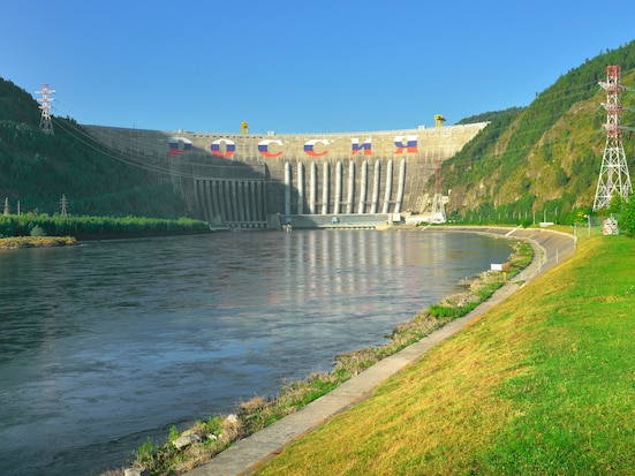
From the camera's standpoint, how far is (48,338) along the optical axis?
32668 millimetres

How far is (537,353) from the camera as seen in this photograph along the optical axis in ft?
50.8

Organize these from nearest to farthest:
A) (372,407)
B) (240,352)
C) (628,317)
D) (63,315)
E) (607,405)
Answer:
(607,405)
(372,407)
(628,317)
(240,352)
(63,315)

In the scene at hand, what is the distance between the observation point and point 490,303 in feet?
117

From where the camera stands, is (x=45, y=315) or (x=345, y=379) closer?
(x=345, y=379)

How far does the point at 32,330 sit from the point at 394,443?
28031 millimetres

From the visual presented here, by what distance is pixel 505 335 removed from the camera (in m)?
19.8

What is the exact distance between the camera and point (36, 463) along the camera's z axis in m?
16.1

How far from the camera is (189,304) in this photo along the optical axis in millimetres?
43975

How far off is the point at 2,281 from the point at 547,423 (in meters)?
57.1

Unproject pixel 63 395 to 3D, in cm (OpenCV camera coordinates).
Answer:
(-764, 476, 2210)

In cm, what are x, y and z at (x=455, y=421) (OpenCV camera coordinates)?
(214, 284, 1131)

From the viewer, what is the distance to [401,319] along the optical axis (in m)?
35.9

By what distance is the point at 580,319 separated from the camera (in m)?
19.6

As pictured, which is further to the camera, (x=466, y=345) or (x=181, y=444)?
(x=466, y=345)

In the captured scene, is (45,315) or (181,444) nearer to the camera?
(181,444)

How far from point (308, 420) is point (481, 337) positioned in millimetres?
7837

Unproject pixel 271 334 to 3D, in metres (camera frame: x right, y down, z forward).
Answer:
(-2.03, 4.26, 32.21)

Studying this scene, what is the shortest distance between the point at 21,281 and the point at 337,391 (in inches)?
1899

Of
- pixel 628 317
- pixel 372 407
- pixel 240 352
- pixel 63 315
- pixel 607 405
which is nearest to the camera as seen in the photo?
pixel 607 405

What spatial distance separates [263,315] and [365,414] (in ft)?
81.1

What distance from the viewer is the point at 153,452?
51.8 ft

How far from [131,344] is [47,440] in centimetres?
1322
